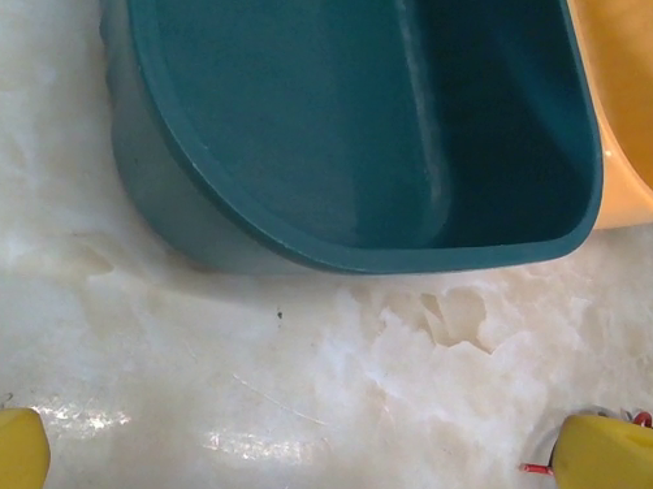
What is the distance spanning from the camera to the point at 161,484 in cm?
13.6

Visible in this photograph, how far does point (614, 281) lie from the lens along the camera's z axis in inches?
12.07

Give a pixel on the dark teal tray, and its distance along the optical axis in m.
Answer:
(169, 215), 0.125 m

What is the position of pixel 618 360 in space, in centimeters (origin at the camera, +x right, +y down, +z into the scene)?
(16.1, 6.4, 28.8)

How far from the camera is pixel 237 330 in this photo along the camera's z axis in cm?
16.0

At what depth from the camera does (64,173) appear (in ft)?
0.457

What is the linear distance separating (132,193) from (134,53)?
0.055 metres

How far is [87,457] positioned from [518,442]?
178 mm

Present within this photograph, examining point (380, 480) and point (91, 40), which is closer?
point (91, 40)

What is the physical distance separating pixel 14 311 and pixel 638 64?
0.357 meters

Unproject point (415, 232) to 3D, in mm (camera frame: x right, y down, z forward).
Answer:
(36, -5, 211)

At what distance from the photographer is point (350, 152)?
20.1cm

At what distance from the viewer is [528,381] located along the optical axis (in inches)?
9.40

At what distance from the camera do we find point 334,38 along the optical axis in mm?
210

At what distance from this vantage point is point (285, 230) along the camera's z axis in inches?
3.93

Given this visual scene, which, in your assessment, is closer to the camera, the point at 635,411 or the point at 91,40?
the point at 91,40

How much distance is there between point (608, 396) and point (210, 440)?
224 millimetres

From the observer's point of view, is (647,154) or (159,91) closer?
(159,91)
